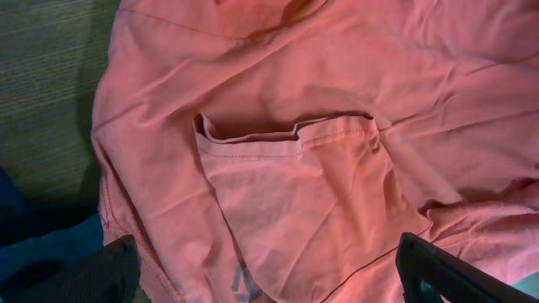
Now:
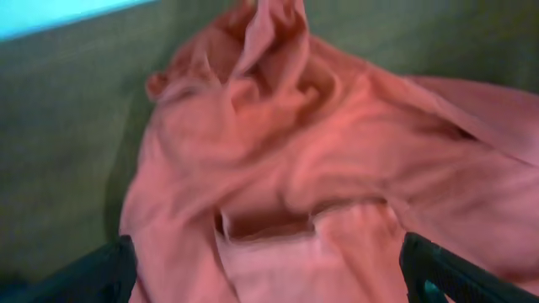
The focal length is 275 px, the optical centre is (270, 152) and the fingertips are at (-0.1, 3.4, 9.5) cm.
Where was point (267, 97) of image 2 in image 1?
out of view
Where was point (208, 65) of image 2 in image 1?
out of view
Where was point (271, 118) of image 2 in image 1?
[255, 14]
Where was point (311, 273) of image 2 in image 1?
[290, 182]
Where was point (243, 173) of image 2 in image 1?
[225, 73]
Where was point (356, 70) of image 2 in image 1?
out of view
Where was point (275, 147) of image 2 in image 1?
[259, 44]
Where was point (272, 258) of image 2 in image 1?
[253, 162]
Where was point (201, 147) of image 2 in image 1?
[178, 38]
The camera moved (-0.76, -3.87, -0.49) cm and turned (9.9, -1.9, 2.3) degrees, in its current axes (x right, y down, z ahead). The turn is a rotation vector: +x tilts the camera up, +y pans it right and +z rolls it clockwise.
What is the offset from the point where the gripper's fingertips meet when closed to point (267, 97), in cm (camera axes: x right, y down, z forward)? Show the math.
Same point in image 1: out of view, so can't triangulate
Depth by eye: about 21.4 cm
Right of the camera = (x - centre x) * depth / focal length = (267 - 270) * 21.4 / 275 = -0.2 cm
Down from the camera = (y - centre y) * depth / focal length = (97 - 152) * 21.4 / 275 = -4.3 cm
From the fingertips = (right, down, depth) - fingertips = (-0.2, -4.3, 21.4) - (-0.1, 3.4, 9.5) = (-0.1, -7.7, 11.9) cm
If I closed now, would that point be between the fingertips? no
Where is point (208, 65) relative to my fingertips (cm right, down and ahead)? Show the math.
Same point in image 1: out of view, so can't triangulate
Depth by eye: about 20.5 cm
Right of the camera = (x - centre x) * depth / focal length = (208 - 270) * 20.5 / 275 = -4.6 cm
Down from the camera = (y - centre y) * depth / focal length = (65 - 152) * 20.5 / 275 = -6.5 cm
From the fingertips = (right, down, depth) - fingertips = (-4.6, -6.5, 20.5) - (-0.1, 3.4, 9.5) = (-4.5, -9.9, 11.0) cm
If I closed now, would that point be between the fingertips? no
